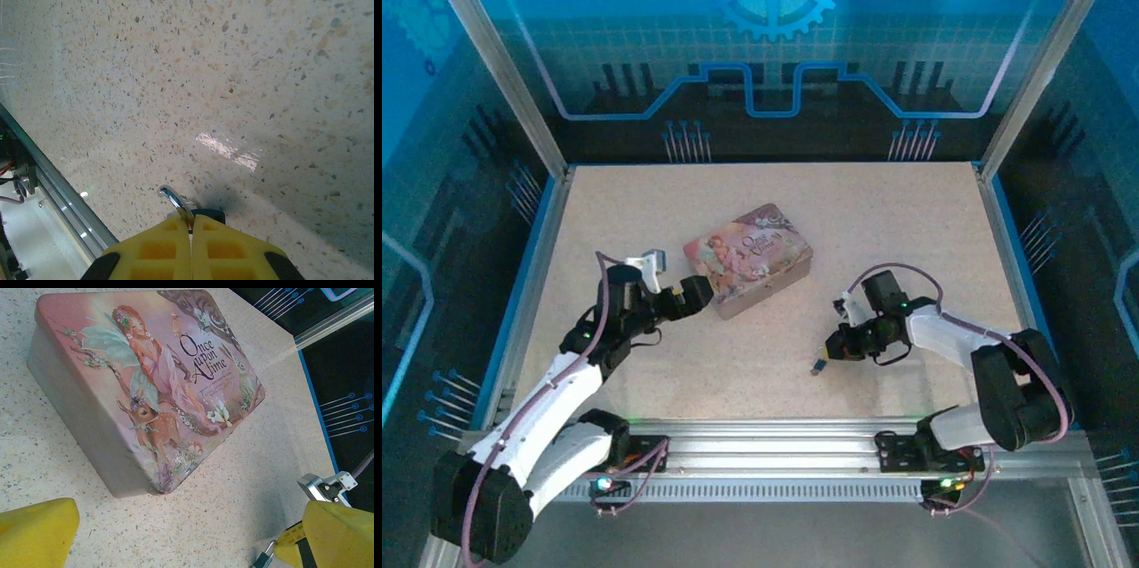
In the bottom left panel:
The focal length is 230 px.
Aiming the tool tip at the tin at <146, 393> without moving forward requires 0.038 m to the left and 0.010 m up.
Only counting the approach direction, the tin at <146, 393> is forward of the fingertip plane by 0.120 m.
